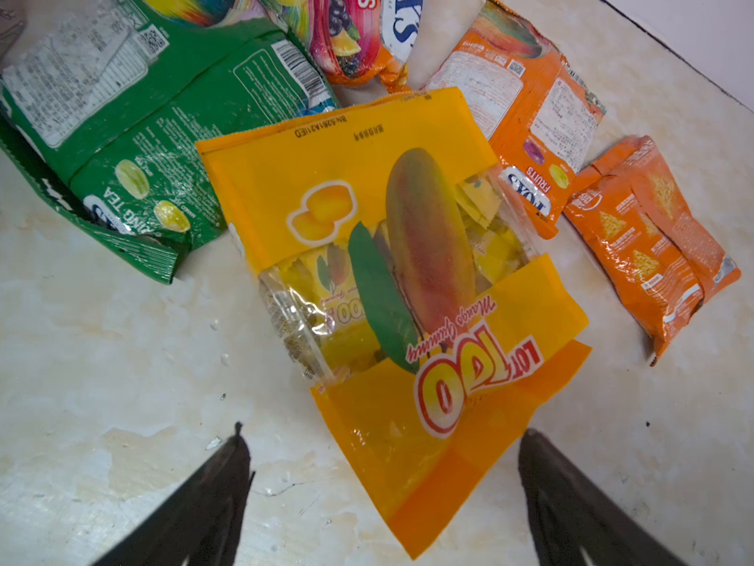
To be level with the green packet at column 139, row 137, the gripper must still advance 0.102 meters.
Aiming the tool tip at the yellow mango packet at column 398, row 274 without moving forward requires 0.009 meters right and 0.023 meters up.
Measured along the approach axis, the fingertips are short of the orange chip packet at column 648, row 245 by 0.148 meters.
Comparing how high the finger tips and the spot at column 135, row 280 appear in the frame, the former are lower.
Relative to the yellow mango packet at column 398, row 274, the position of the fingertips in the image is lower.
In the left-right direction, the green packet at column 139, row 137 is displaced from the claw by 0.114 meters left.
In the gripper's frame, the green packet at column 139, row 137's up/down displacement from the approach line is 0.072 meters up.
